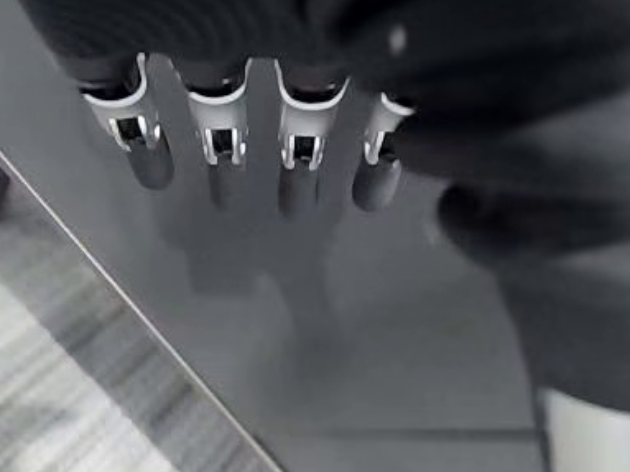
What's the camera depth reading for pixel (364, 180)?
15.6 cm
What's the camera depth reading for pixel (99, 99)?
12.4 cm
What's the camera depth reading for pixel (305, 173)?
16.8 cm
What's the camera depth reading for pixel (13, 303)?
57.6 cm
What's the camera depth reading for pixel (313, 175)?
16.9 cm
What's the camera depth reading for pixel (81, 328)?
61.0 cm
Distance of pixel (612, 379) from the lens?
7.4 cm
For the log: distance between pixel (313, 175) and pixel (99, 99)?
7.0 cm
